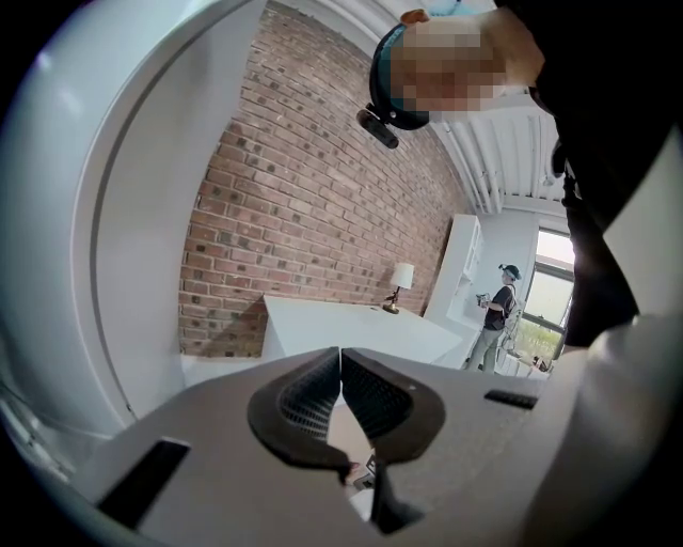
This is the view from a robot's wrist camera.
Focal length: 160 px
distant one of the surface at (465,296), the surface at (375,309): surface at (465,296)
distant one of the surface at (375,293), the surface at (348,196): surface at (375,293)
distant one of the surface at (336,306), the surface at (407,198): surface at (407,198)
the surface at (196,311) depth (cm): 57.4
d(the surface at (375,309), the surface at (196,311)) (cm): 108.7
